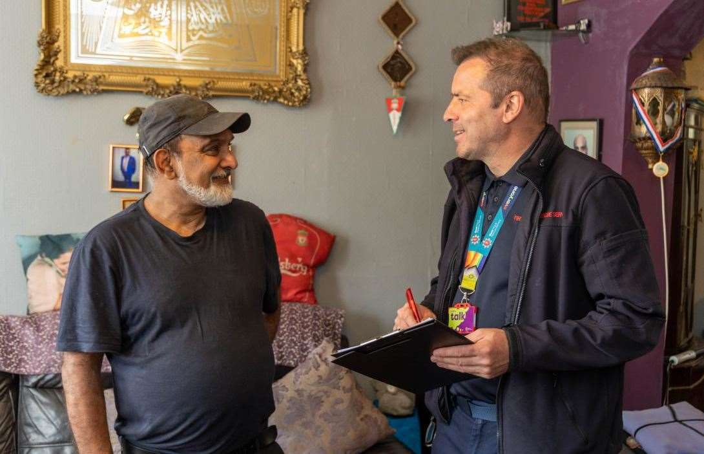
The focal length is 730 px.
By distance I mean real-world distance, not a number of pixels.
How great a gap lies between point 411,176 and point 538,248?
80.2 inches

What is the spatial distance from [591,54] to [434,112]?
2.59 feet

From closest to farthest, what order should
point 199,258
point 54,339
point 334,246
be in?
point 199,258
point 54,339
point 334,246

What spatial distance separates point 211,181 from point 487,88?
2.47ft

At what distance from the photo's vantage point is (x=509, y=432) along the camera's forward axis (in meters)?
1.66

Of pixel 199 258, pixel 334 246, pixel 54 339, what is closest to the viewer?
pixel 199 258

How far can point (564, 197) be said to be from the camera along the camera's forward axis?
5.49 feet

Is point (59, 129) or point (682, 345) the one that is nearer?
point (59, 129)

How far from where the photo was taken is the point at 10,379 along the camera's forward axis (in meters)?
3.05

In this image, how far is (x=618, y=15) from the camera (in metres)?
3.25

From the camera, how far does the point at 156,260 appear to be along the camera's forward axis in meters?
1.80

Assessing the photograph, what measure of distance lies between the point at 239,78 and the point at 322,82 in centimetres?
41

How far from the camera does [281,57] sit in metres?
3.45

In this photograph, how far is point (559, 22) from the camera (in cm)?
365

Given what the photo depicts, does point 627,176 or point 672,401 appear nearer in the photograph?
point 627,176

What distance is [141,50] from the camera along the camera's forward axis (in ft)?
10.8

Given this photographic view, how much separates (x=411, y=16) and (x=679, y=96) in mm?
1307

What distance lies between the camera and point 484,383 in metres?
1.76

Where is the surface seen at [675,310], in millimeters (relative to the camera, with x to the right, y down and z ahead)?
(1773, 454, 3984)

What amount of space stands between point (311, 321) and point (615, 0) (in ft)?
6.55

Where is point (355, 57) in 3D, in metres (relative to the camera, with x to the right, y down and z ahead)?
(0.02, -0.83, 3.57)

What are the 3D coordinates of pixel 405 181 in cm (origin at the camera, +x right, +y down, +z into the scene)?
(27, -23, 367)

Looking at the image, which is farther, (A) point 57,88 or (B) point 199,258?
(A) point 57,88
